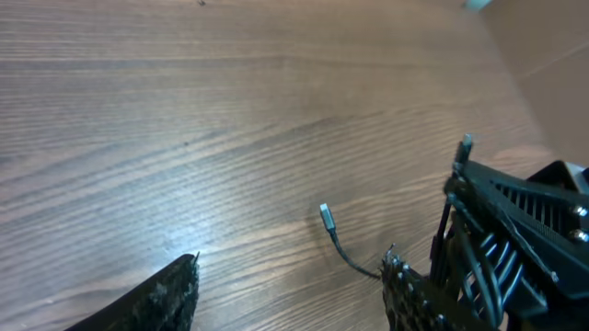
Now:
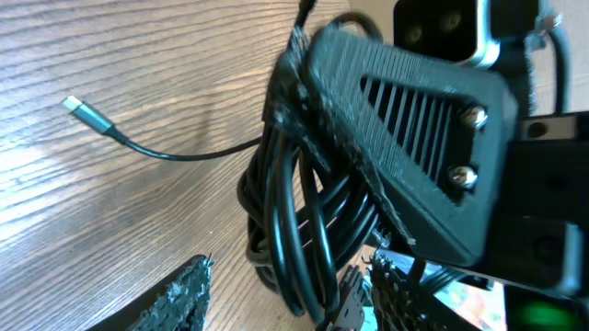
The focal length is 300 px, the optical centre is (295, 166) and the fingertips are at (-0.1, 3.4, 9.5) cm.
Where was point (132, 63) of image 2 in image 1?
[347, 172]
